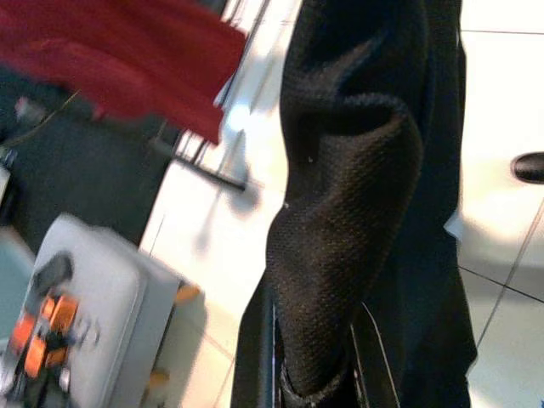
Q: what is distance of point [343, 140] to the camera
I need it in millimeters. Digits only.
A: 63
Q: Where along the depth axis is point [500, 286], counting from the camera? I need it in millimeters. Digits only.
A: 769
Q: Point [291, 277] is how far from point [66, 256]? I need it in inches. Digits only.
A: 45.9
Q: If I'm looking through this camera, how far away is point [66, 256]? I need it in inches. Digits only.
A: 40.7
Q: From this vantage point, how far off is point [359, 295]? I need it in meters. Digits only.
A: 0.062
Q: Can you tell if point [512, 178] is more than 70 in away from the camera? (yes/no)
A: No
